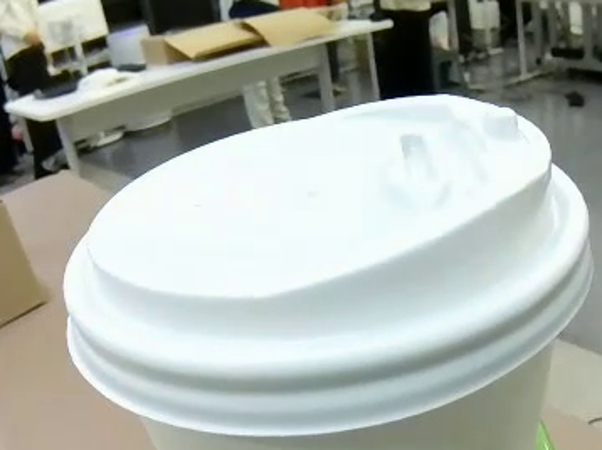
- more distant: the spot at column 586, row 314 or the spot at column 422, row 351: The spot at column 586, row 314.
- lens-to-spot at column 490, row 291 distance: 7 cm.
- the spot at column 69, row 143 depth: 162 cm.
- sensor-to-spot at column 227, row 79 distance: 173 cm.
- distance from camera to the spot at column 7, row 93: 402 cm.
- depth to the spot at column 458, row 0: 447 cm.
